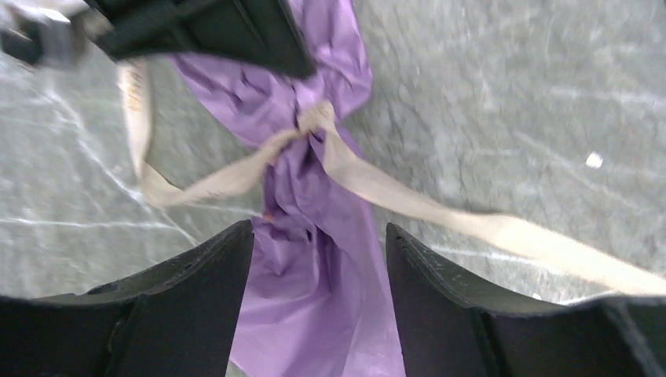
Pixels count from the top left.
Tell me which of the spot at pixel (342, 96) and the spot at pixel (225, 345) sits nearer to the lens.
spot at pixel (225, 345)

I'm checking: the spot at pixel (440, 204) further than 30 centimetres from the camera?
no

Guess how far the spot at pixel (534, 242) is from the lens. Report lengths in cm.
24.1

